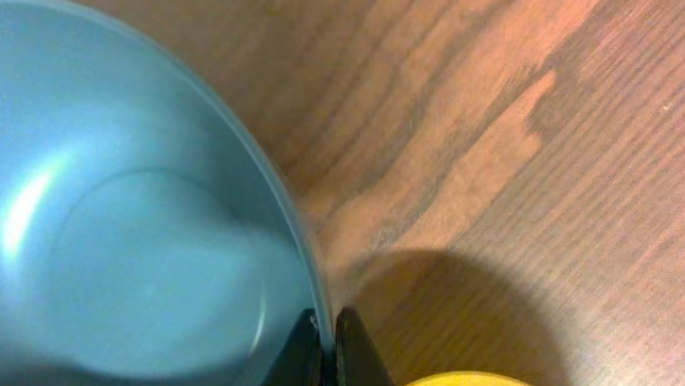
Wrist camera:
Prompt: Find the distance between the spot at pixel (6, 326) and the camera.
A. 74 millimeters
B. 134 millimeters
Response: B

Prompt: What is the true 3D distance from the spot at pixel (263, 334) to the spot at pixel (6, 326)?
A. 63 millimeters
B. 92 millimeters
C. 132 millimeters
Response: B

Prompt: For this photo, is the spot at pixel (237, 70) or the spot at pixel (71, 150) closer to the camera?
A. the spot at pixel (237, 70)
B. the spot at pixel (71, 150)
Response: B

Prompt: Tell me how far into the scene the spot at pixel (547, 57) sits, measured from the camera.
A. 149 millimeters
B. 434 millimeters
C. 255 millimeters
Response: A

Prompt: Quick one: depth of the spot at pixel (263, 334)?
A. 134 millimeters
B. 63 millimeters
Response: A

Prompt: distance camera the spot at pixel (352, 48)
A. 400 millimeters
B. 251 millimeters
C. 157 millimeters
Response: C

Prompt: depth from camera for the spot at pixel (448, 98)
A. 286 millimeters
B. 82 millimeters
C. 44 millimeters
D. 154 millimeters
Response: D

